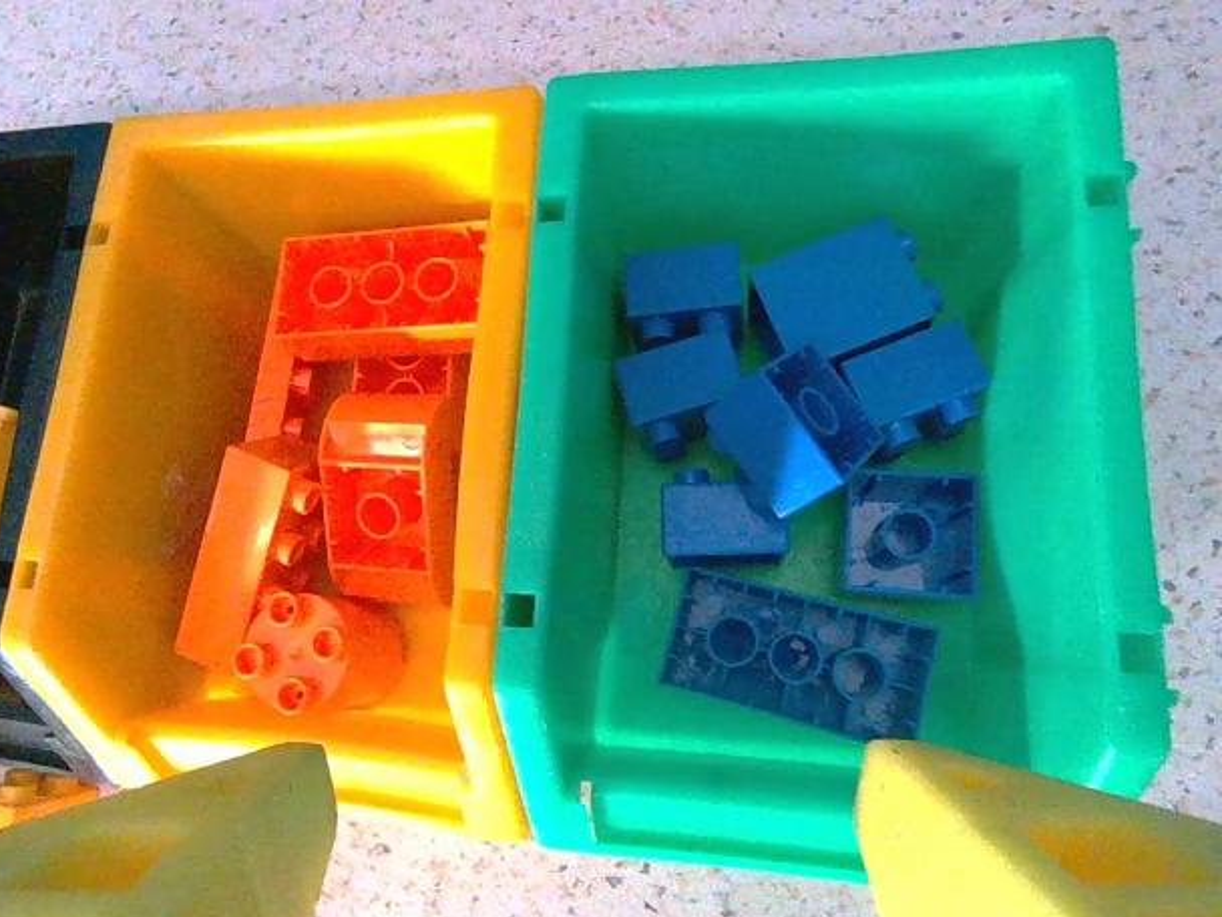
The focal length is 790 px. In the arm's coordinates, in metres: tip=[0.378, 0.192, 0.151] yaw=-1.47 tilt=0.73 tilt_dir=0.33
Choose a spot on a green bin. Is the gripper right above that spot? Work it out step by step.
Green bin: pixel (599, 666)
Where the gripper would land: (685, 728)
Offset right in the image ≈ -0.021 m
Offset up in the image ≈ 0.017 m
Image right, in the arm's axes = (cos(yaw), sin(yaw)) = (cos(-1.47), sin(-1.47)) = (0.101, -0.995)
Image up, in the arm's axes = (-sin(yaw), cos(yaw)) = (0.995, 0.101)
Move = offset right · image right + offset up · image up = -0.021 · (0.101, -0.995) + 0.017 · (0.995, 0.101) = (0.015, 0.023) m
Target = tip + move = (0.378, 0.192) + (0.015, 0.023) = (0.393, 0.215) m
Length of the move = √(0.015² + 0.023²) = 0.027 m
Lined up (within 0.02 m)? 0.027 ≥ 0.02, so no
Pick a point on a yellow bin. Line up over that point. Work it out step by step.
Yellow bin: pixel (159, 242)
Where the gripper would land: (685, 728)
Offset right in the image ≈ -0.132 m
Offset up in the image ≈ 0.129 m
Image right, in the arm's axes = (cos(yaw), sin(yaw)) = (cos(-1.47), sin(-1.47)) = (0.101, -0.995)
Image up, in the arm's axes = (-sin(yaw), cos(yaw)) = (0.995, 0.101)
Move = offset right · image right + offset up · image up = -0.132 · (0.101, -0.995) + 0.129 · (0.995, 0.101) = (0.115, 0.144) m
Target = tip + move = (0.378, 0.192) + (0.115, 0.144) = (0.493, 0.336) m
Length of the move = √(0.115² + 0.144²) = 0.184 m
Already lined up (within 0.02 m)? 0.184 ≥ 0.02, so no
